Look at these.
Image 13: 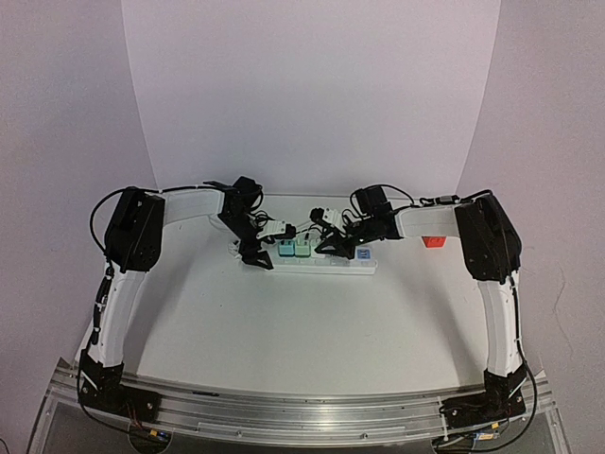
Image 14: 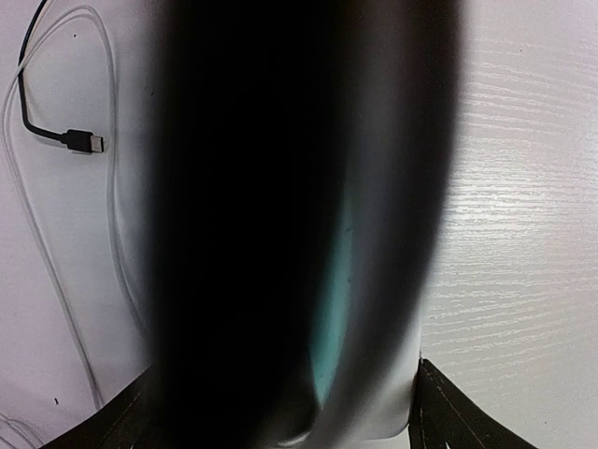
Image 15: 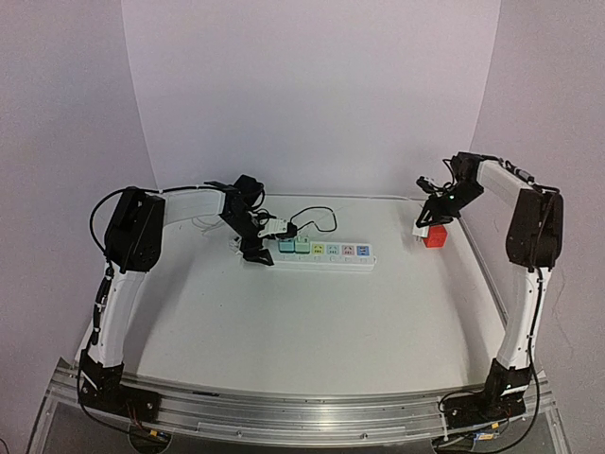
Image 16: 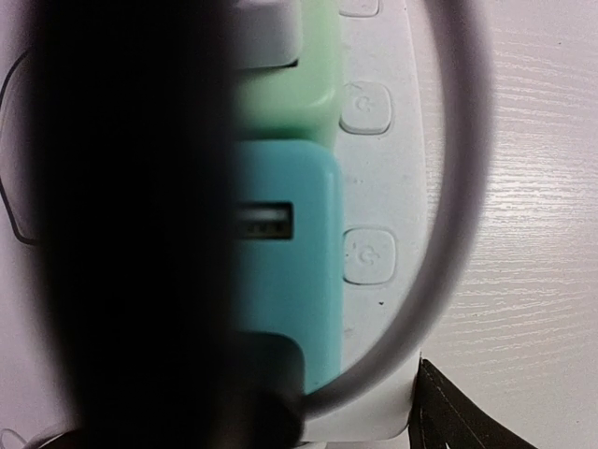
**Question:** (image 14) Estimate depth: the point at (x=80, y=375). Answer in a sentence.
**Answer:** Looking through the camera, the point at (x=80, y=375) is about 128 millimetres away.

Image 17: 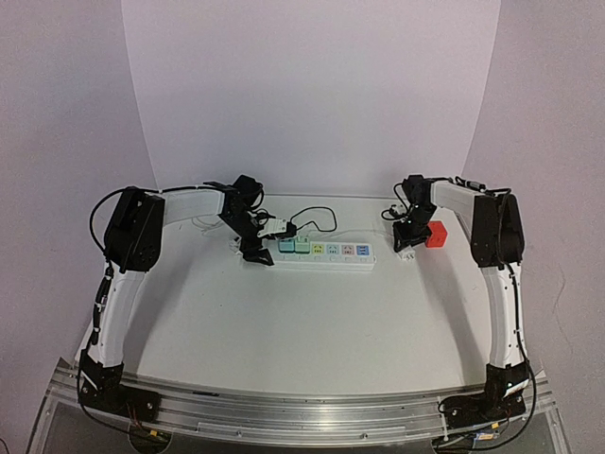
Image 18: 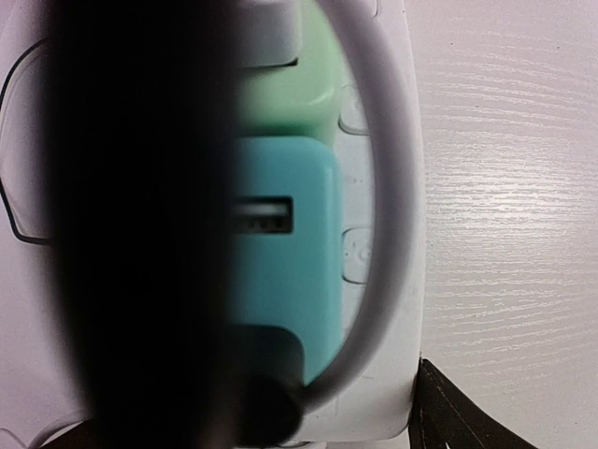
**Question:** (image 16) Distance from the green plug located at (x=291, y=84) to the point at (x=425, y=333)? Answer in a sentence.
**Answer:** The segment joining the point at (x=425, y=333) and the green plug located at (x=291, y=84) has a length of 92 millimetres.

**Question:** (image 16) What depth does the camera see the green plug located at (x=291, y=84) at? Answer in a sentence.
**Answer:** The green plug located at (x=291, y=84) sits 76 millimetres from the camera.

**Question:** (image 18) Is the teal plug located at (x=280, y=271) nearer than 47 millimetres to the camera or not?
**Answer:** No.

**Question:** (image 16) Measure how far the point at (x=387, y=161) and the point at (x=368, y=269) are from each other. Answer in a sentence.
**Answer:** The point at (x=387, y=161) and the point at (x=368, y=269) are 31 millimetres apart.

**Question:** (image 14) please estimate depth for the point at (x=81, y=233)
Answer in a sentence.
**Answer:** Relative to the camera, the point at (x=81, y=233) sits at a depth of 132 millimetres.

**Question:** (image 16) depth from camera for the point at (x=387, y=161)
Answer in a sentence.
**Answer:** Along the camera's viewing axis, the point at (x=387, y=161) is 85 millimetres out.

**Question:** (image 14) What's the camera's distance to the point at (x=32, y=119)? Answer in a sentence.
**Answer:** The point at (x=32, y=119) is at a depth of 144 millimetres.

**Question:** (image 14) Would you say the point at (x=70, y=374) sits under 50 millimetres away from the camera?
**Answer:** No.

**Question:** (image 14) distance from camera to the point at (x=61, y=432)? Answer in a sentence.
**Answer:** From where the picture was taken, the point at (x=61, y=432) is about 129 millimetres away.

